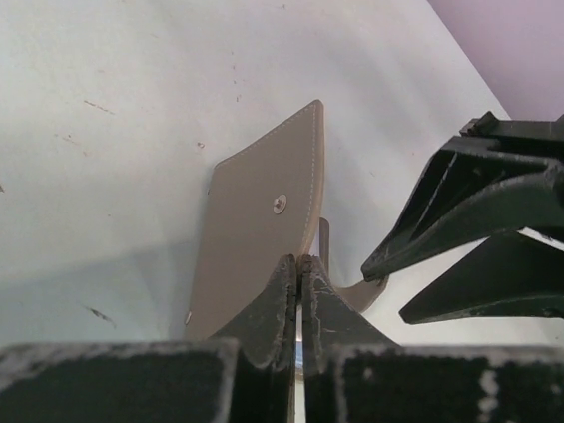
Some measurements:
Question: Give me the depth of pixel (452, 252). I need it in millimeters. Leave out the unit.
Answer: 347

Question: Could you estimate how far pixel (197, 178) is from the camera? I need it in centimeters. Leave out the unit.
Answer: 24.4

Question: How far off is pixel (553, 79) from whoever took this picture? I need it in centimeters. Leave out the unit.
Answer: 61.0

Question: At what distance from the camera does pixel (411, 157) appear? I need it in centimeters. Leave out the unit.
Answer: 38.9

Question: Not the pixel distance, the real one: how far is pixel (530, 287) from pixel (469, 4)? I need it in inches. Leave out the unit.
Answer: 25.4

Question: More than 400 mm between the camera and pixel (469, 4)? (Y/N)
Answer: Y

